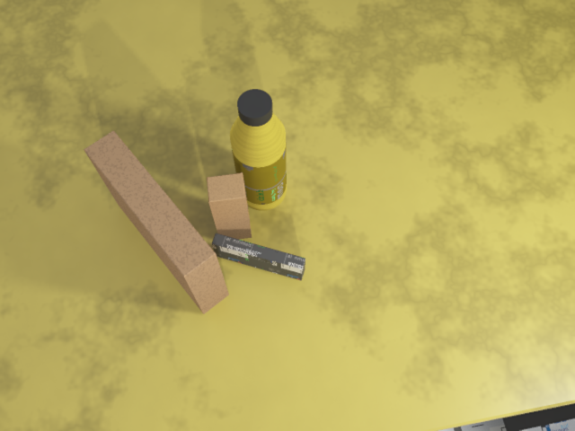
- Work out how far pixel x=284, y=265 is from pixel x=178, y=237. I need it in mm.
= 122
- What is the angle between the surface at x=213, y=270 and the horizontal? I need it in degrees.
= 90
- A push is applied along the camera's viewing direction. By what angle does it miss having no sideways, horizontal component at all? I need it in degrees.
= 25
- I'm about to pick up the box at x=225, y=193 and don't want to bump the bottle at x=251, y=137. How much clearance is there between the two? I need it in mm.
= 9
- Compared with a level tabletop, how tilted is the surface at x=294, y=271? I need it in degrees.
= 89
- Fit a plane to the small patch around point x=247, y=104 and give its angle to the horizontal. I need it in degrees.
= 0
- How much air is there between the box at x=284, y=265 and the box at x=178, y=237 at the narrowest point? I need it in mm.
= 14
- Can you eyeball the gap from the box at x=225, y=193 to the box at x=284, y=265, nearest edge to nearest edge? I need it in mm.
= 5
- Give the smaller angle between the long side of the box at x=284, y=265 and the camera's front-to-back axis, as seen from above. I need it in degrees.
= 73
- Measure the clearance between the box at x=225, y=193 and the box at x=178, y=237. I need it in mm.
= 28
